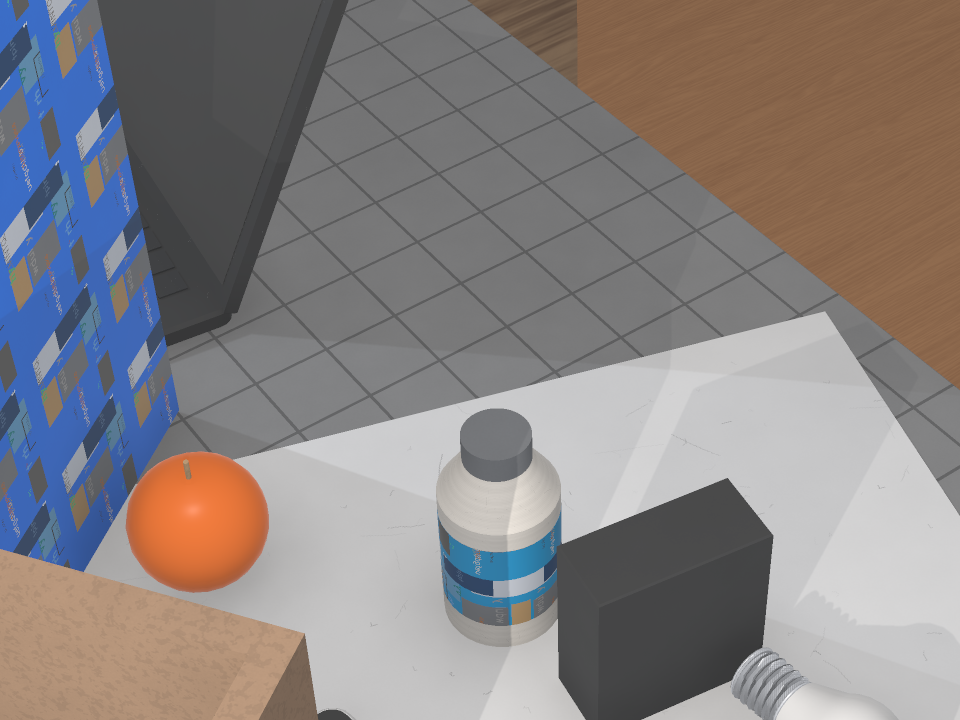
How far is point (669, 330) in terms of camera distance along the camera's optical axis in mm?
1032

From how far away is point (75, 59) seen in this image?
825 millimetres

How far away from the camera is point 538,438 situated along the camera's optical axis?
0.98m

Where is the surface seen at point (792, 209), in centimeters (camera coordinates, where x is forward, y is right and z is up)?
(216.8, 33.6, 16.2)

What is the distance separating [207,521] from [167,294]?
20.2cm

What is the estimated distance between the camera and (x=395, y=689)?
0.88 meters

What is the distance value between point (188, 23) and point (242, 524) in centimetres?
31.3

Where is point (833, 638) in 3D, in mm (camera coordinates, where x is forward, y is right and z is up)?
(886, 156, -123)

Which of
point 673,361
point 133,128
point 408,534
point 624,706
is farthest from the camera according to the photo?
point 133,128

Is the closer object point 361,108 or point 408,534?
point 408,534

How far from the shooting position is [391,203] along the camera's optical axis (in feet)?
3.65

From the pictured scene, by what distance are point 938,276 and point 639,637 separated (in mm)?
1345

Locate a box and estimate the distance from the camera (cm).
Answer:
[662, 603], 80.9 cm

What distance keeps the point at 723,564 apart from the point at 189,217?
1.288ft

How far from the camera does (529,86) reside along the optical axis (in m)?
1.19

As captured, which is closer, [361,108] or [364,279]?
[364,279]

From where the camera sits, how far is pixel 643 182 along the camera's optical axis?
1.12 metres

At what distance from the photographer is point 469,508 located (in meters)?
0.84
